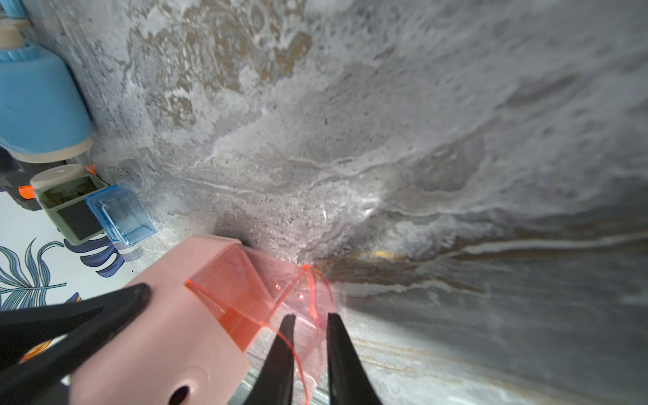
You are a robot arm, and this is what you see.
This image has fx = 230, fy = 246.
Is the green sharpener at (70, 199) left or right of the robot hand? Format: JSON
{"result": "left"}
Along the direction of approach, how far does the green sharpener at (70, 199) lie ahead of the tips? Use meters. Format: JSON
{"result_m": 0.169}
